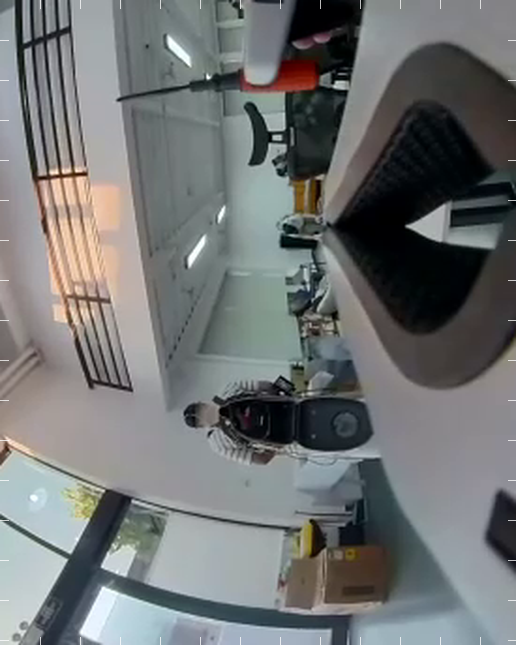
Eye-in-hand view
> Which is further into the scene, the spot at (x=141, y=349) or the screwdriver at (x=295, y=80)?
spot at (x=141, y=349)
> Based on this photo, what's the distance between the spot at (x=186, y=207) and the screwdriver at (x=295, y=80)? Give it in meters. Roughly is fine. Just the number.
4.9
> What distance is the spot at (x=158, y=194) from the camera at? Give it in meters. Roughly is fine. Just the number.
3.4
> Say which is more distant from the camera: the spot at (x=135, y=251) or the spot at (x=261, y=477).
spot at (x=261, y=477)
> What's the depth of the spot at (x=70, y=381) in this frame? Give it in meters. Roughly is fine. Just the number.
4.2
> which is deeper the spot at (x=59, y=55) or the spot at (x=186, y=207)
spot at (x=186, y=207)
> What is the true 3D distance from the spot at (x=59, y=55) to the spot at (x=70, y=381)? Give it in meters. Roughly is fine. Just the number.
4.7
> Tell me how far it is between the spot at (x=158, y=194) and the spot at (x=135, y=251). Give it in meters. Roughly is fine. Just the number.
1.3
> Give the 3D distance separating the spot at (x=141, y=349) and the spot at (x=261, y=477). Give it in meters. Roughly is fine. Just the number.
2.1
